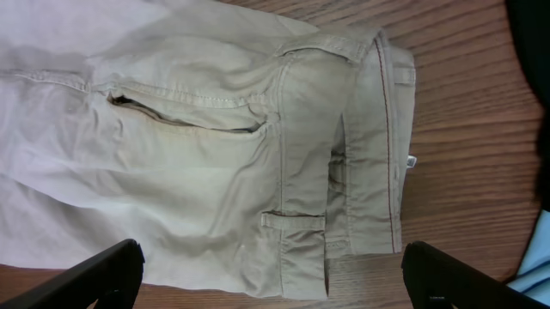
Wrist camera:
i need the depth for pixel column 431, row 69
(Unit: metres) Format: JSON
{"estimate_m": 0.227}
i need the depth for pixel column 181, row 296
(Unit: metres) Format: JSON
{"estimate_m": 0.318}
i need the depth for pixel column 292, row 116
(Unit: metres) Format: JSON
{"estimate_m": 0.219}
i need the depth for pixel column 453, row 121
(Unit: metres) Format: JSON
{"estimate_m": 0.231}
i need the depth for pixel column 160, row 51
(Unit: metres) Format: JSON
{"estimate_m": 0.246}
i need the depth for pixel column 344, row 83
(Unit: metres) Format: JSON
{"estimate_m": 0.204}
